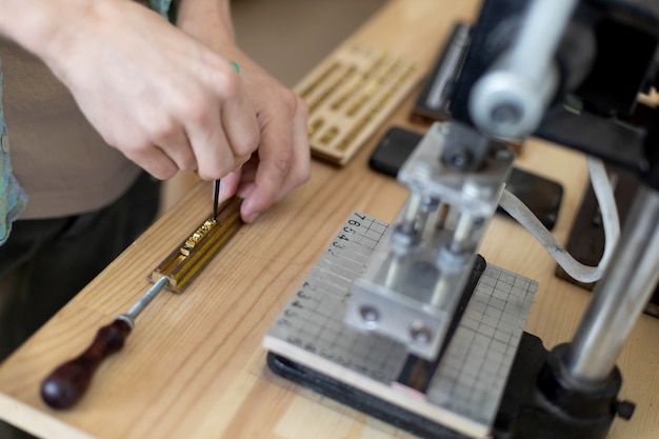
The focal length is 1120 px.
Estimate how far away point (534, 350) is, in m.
0.790
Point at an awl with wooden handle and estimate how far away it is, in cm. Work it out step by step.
Pixel: (123, 323)
Edge pixels: (47, 403), (241, 201)
Span in the image = √((241 − 47)² + (403 − 201)²) = 280 px
Physical span ≈ 20.0 cm
Distance from the camera = focal length × physical span ÷ span in the image = 1120 × 20.0 ÷ 280 = 80.0 cm
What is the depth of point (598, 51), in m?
0.656
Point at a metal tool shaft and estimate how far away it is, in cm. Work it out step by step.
Pixel: (144, 300)
Edge pixels: (126, 319), (166, 278)
Span in the image = √((166 − 126)² + (319 − 278)²) = 57 px
Physical span ≈ 4.0 cm
Distance from the camera = focal length × physical span ÷ span in the image = 1120 × 4.0 ÷ 57 = 78.6 cm
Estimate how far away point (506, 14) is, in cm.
65.3
